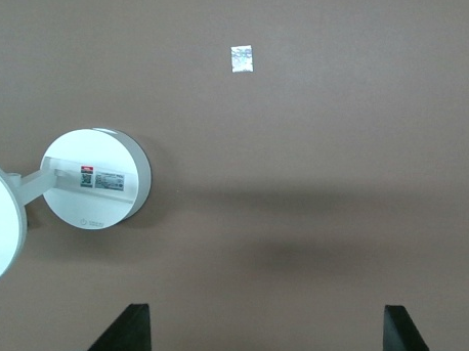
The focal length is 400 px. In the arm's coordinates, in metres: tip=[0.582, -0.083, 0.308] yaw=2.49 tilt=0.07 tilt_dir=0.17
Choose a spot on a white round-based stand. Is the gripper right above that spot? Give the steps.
White round-based stand: pixel (92, 177)
Where the gripper would land: (297, 179)
Gap right in the picture ≈ -0.234 m
Gap up in the picture ≈ 0.012 m
Picture right, in the arm's axes = (cos(yaw), sin(yaw)) = (cos(2.49), sin(2.49)) = (-0.795, 0.606)
Picture up, in the arm's axes = (-sin(yaw), cos(yaw)) = (-0.606, -0.795)
Move = gap right × picture right + gap up × picture up = -0.234 × (-0.795, 0.606) + 0.012 × (-0.606, -0.795) = (0.179, -0.151) m
Target = tip + move = (0.582, -0.083) + (0.179, -0.151) = (0.761, -0.234) m
Length of the move = √(0.179² + (-0.151)²) = 0.234 m
Lined up (within 0.02 m)? 0.234 ≥ 0.02, so no
